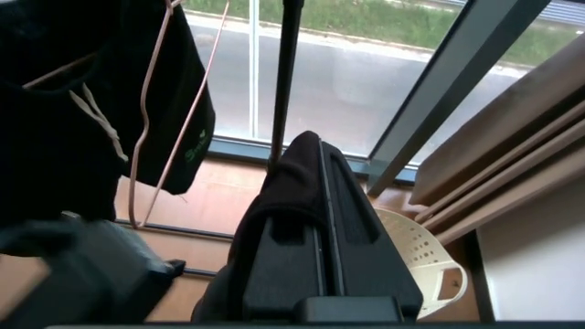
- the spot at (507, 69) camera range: 99.8 cm.
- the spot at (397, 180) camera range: 161.2 cm.
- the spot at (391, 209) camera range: 156.3 cm.
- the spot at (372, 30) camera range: 103.9 cm.
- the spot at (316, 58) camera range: 115.7 cm.
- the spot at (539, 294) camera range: 102.7 cm.
